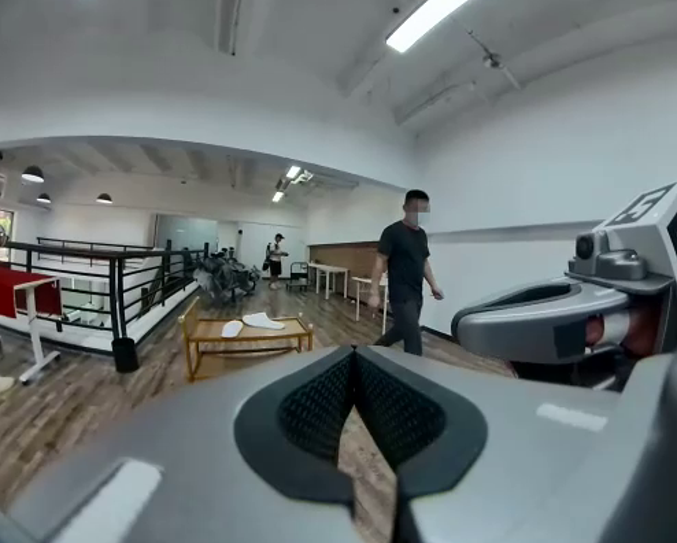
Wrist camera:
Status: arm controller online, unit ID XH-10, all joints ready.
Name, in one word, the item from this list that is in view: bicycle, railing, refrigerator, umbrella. Railing
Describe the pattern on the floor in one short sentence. The floor has a brown wood-plank pattern with visible grain.
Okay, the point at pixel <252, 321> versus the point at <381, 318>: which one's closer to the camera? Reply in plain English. Comparing the point at pixel <252, 321> with the point at <381, 318>, the nearer to the camera is the point at pixel <252, 321>.
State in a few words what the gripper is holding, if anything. Nothing, it is empty
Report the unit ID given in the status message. Unit ID XH-10
